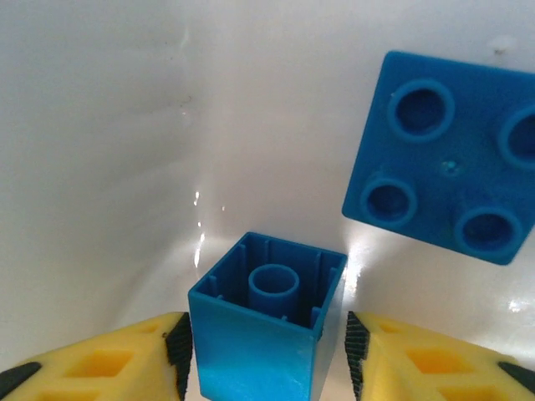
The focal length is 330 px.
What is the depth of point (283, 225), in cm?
9.9
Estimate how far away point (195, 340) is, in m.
0.087
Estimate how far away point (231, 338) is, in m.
0.081
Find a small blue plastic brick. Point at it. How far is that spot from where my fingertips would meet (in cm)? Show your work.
Where the fingertips would meet: pixel (269, 328), depth ≈ 9.3 cm
Small blue plastic brick: pixel (476, 200), depth ≈ 5.8 cm
Forward = object depth − fingertip depth = 5.8 − 9.3 = -3.5 cm
Right of the fingertips ≈ 3.6 cm
Down from the fingertips ≈ -3.6 cm
Straight-line distance = √(forward² + right² + down²) = √((-3.5)² + 3.6² + (-3.6)²) = 6.2 cm
